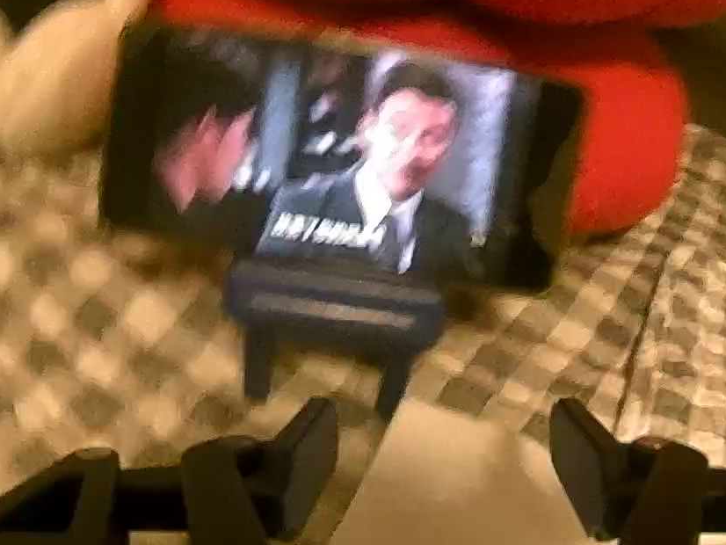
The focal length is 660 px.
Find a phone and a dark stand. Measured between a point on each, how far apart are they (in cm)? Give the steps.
Phone: at (382, 159), depth ≈ 20.8 cm
Dark stand: at (382, 318), depth ≈ 20.7 cm
Difference in the image plane ≈ 5.0 cm
Depth difference = 20.8 - 20.7 = 0.1 cm
Distance = sqrt(difference in the image plane^2 + depth difference^2) = sqrt(5.0^2 + 0.1^2) = 5.0 cm
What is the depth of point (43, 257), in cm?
23.9
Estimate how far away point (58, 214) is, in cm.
26.0
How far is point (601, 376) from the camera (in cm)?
27.4
